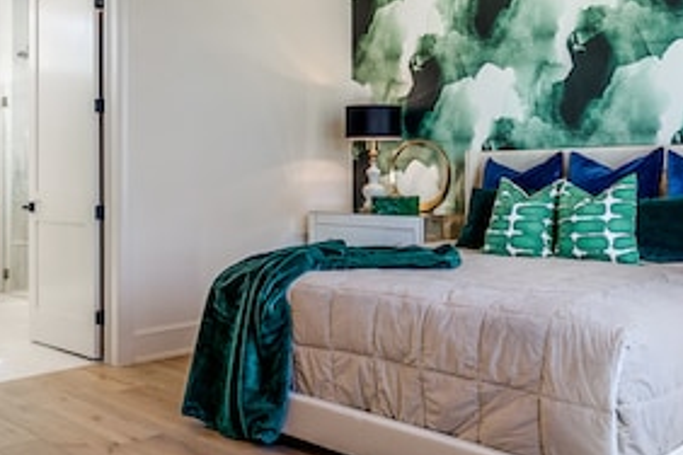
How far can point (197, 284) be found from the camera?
16.0 feet

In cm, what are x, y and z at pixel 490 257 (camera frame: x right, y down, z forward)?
(73, 14, 364)

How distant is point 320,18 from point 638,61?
7.85ft

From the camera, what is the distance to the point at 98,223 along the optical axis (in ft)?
15.0

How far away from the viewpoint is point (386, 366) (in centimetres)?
272

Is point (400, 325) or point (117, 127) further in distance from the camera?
point (117, 127)

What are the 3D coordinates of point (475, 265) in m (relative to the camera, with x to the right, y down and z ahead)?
(0.60, 0.16, 3.37)

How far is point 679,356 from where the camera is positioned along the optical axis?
2.30 metres

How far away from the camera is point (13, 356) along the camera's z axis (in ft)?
15.8

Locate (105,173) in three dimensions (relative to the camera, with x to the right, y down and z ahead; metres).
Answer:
(-1.38, -0.33, 4.52)

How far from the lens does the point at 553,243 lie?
12.1ft

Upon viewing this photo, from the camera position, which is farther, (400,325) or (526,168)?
(526,168)

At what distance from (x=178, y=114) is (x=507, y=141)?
2.09 metres

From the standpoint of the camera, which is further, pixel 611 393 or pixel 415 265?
pixel 415 265

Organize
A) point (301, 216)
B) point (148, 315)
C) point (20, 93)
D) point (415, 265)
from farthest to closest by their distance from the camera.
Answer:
1. point (20, 93)
2. point (301, 216)
3. point (148, 315)
4. point (415, 265)

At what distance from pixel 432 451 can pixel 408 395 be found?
7.8 inches

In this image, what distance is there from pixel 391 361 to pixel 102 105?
8.80 ft

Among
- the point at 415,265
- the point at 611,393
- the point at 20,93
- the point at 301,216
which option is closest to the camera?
the point at 611,393

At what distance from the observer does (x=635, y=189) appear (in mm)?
3608

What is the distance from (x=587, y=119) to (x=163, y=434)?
9.48 feet

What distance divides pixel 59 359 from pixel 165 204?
1131mm

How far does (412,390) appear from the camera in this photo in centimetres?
263

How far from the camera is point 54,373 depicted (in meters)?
4.39
